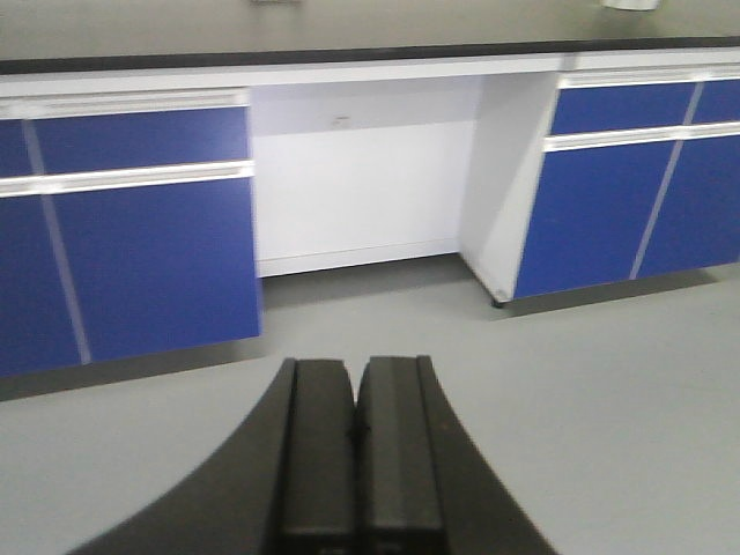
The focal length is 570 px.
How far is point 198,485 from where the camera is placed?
0.080 meters

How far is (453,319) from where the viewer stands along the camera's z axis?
1.621 meters

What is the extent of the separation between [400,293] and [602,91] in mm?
772

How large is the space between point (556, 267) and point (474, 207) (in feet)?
1.001

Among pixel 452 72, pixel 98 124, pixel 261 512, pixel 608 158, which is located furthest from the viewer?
pixel 608 158

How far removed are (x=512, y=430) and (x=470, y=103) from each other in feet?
2.910

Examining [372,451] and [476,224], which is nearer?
[372,451]

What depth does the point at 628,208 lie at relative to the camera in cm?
151.2

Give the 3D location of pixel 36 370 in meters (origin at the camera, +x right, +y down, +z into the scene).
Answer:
(-0.696, 0.256, 1.262)

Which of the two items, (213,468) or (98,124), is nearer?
(213,468)

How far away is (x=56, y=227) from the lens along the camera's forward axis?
111.3 centimetres

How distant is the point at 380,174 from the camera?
65.42 inches

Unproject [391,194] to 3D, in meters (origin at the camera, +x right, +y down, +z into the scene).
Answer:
(0.108, -0.176, 1.709)

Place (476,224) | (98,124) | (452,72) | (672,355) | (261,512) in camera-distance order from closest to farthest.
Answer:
(261,512)
(98,124)
(452,72)
(672,355)
(476,224)

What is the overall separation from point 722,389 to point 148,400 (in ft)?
4.497

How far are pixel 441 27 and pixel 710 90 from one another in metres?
0.681

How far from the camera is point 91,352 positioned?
1276 mm

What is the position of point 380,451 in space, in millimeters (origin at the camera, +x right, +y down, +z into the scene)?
(4, 32, 92)

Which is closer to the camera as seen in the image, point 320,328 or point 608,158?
point 608,158

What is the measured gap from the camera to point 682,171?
1.498 meters

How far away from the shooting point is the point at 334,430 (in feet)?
0.333

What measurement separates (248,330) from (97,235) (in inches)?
15.98

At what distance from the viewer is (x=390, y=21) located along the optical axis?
133.0 cm
